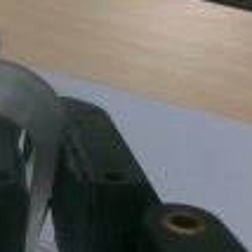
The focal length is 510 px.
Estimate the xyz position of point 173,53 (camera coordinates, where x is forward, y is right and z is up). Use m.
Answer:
(0.323, 0.026, 0.044)

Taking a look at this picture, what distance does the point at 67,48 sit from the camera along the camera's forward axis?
1.015 feet

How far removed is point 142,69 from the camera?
1.026 feet

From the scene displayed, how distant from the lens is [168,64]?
31.9cm

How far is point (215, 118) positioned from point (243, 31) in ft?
0.31

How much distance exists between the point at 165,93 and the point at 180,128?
0.05 m

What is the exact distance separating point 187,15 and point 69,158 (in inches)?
10.60

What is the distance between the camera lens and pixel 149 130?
262 millimetres

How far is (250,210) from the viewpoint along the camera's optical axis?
251mm

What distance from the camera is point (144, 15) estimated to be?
33.5 centimetres

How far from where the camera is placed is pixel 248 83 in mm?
322

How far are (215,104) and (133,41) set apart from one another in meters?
0.06

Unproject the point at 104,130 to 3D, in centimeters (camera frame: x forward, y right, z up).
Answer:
(9.5, -0.4, -0.1)

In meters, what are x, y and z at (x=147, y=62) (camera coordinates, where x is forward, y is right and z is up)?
(0.316, 0.011, 0.038)

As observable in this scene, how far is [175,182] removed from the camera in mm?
250

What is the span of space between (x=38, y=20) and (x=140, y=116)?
0.10 metres

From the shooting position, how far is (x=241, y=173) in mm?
261
